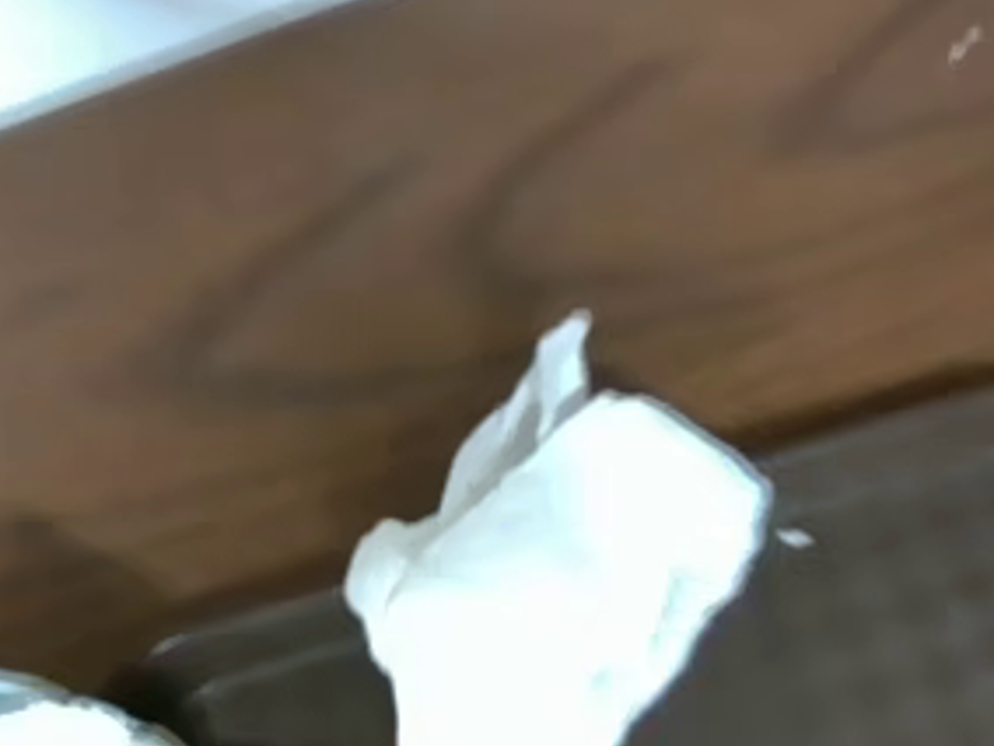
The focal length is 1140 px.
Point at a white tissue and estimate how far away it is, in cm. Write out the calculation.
Position in the image: (537, 600)
Edges: (373, 530), (683, 659)
Apparent size = sqrt((683 - 373)^2 + (659 - 530)^2) = 336 px
Actual size ≈ 8.2 cm
Distance from the camera = focal length * actual size / apparent size = 1140 * 8.2 / 336 = 27.8 cm
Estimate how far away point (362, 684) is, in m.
0.29
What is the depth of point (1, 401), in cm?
32.1
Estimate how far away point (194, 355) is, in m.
0.32
